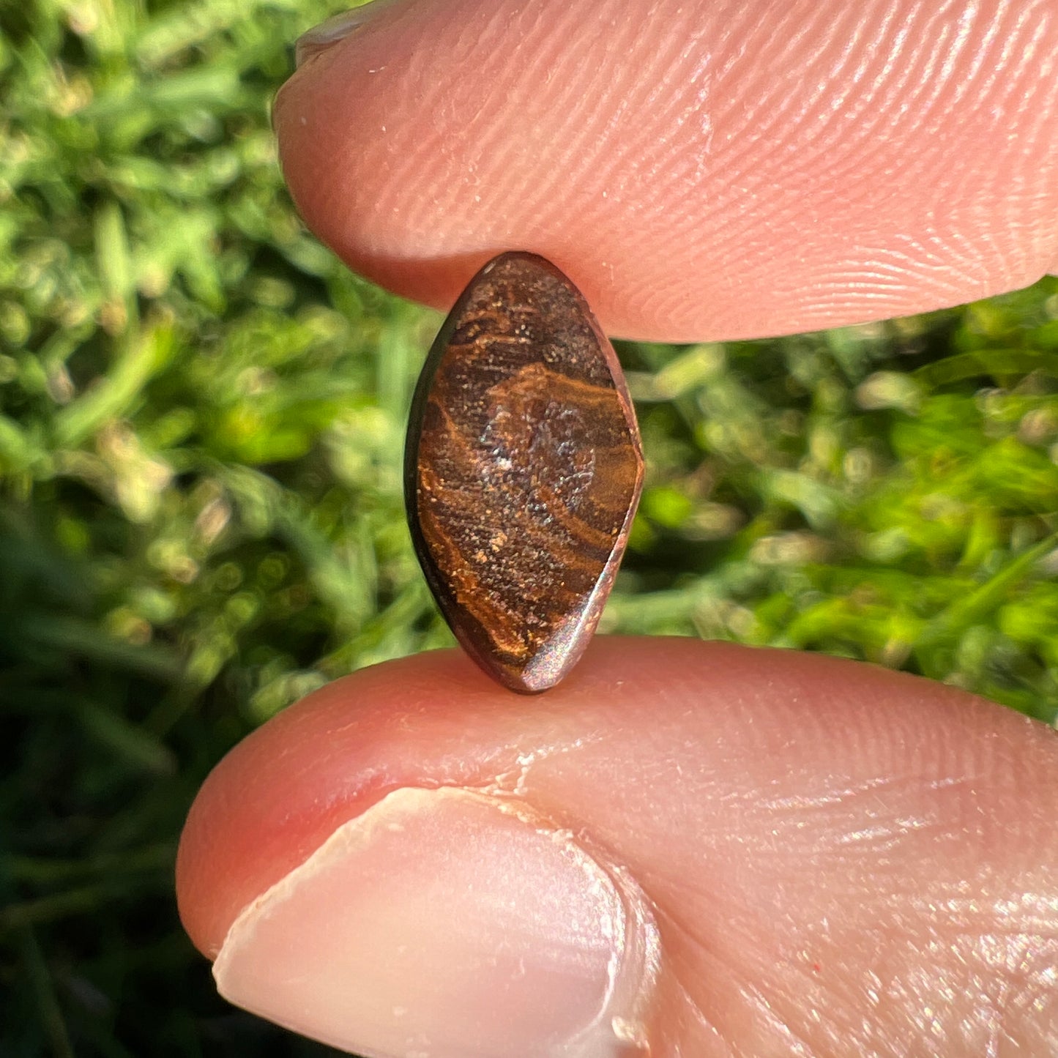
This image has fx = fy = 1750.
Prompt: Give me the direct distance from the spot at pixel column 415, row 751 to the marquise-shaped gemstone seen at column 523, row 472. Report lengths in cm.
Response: Approx. 1.1cm

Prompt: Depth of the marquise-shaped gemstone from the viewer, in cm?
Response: Approx. 5.9cm

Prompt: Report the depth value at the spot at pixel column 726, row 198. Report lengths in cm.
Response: Approx. 6.6cm

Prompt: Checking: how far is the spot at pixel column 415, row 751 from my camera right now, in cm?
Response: Approx. 6.2cm

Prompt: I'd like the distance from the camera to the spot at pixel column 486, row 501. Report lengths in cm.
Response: Approx. 5.9cm

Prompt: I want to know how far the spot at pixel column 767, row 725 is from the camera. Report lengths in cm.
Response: Approx. 6.3cm

